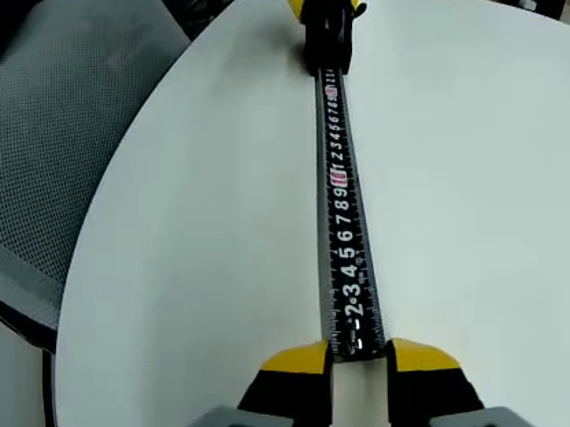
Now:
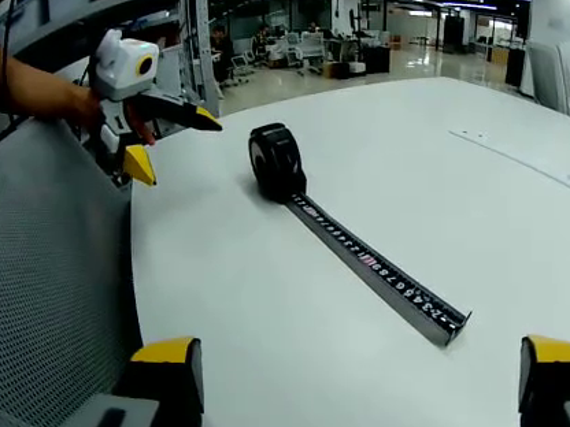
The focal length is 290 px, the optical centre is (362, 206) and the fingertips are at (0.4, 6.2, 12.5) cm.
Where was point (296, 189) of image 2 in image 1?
[336, 63]
